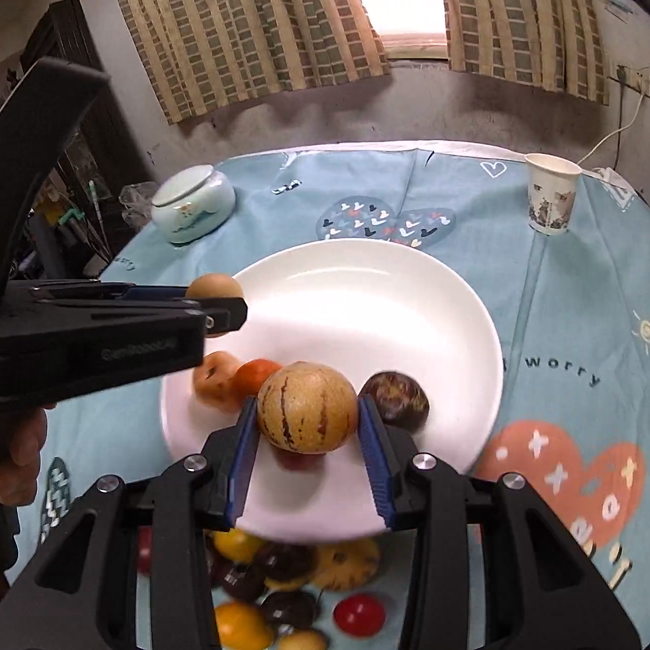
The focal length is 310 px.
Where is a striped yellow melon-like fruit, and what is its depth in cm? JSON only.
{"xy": [308, 411], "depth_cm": 10.2}
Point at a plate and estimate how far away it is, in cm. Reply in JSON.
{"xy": [360, 308], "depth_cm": 26.1}
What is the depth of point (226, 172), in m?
0.570
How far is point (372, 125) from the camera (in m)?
0.835
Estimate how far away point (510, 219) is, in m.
0.288
